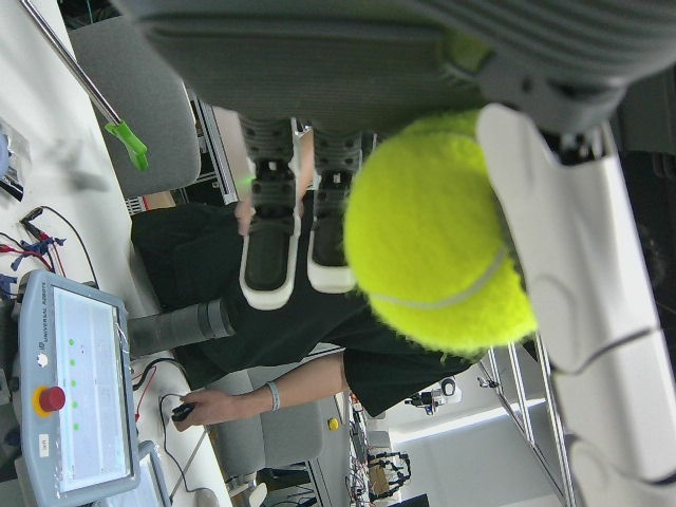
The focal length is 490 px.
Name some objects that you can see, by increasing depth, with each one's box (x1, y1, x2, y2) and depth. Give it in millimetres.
- tablet with red button: [17, 271, 138, 507]; 640 mm
- gray chair: [69, 17, 200, 198]; 1162 mm

